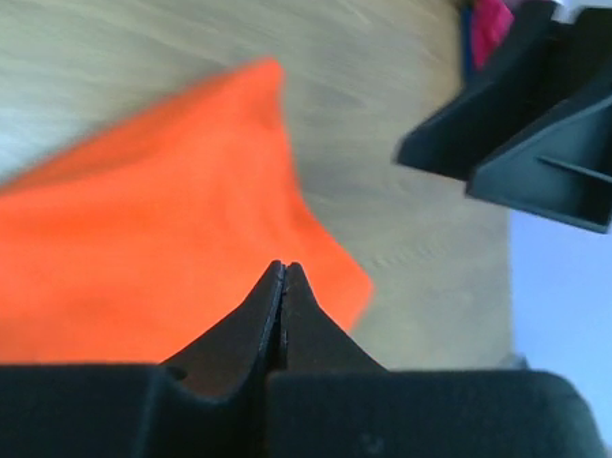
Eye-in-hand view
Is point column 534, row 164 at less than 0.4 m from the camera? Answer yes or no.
yes
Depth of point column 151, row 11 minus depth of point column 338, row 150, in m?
about -0.148 m
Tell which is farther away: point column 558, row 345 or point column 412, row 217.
point column 558, row 345
